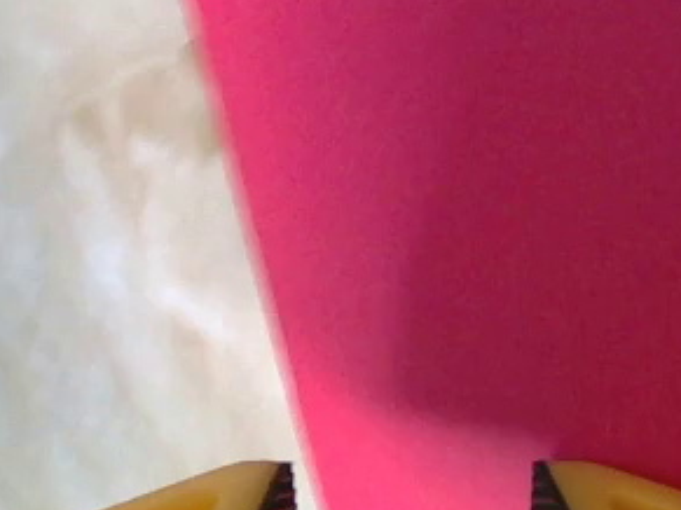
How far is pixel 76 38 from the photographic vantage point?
0.461ft

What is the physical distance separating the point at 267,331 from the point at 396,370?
0.098ft

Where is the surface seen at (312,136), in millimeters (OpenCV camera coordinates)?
(-3, -13, 102)

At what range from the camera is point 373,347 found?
107 millimetres

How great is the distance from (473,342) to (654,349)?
21 millimetres

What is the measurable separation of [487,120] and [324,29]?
0.86 inches

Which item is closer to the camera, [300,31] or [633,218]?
[633,218]

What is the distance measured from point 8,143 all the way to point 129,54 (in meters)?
0.051

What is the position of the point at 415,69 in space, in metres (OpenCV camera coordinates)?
(0.007, -0.018, 0.087)

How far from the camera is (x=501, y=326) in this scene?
3.56 inches

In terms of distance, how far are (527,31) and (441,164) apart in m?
0.017

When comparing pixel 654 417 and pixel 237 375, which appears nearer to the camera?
pixel 654 417

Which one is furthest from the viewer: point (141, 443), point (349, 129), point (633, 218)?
point (141, 443)

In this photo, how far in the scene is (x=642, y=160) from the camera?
2.88 inches

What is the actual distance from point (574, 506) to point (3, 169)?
133 mm

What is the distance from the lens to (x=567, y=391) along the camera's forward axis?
8.7cm

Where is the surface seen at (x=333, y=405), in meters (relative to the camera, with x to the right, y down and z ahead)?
(-0.001, 0.018, 0.117)

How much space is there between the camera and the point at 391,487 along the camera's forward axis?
114 mm

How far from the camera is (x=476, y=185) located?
87mm

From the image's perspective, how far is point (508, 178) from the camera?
8.4cm

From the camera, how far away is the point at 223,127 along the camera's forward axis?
4.50 inches

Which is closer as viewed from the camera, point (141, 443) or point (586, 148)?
point (586, 148)

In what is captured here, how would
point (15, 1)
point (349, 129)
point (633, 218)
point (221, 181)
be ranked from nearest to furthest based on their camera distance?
point (633, 218), point (349, 129), point (221, 181), point (15, 1)
